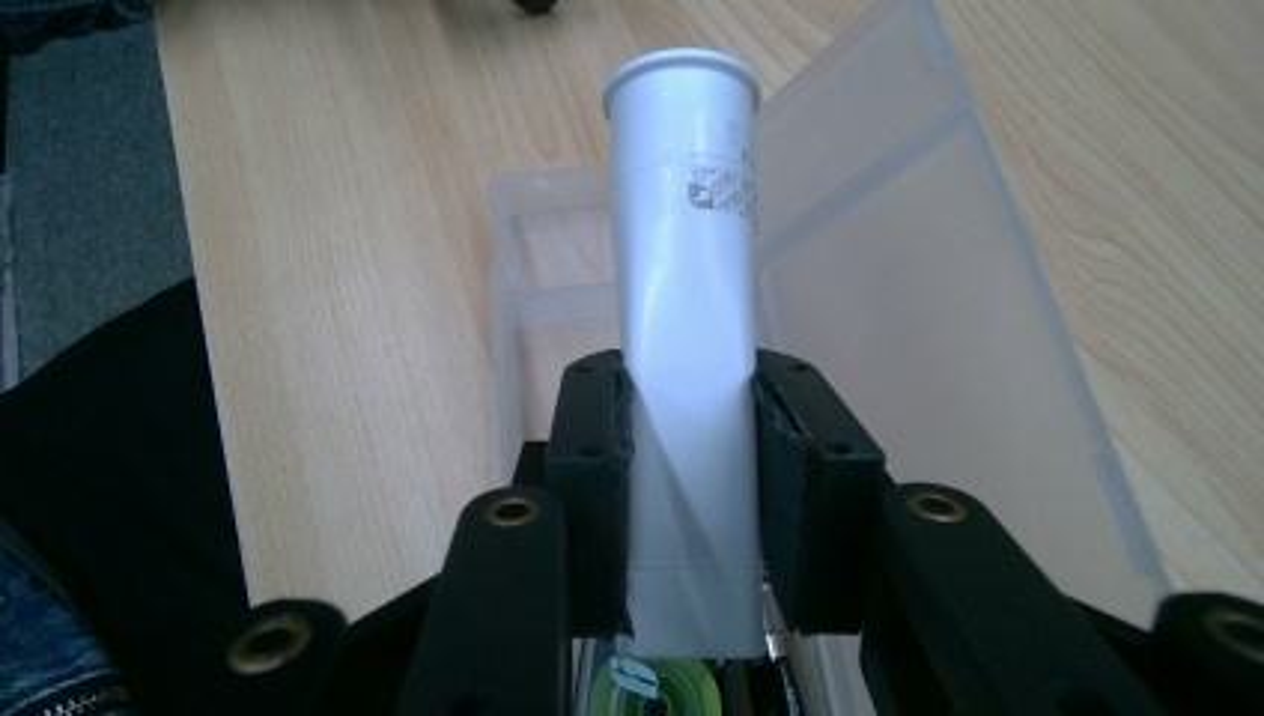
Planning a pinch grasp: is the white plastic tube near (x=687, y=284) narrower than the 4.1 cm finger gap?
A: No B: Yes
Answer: B
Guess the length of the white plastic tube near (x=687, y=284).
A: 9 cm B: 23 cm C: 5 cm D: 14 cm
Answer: A
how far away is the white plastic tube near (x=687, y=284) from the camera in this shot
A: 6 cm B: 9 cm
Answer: B
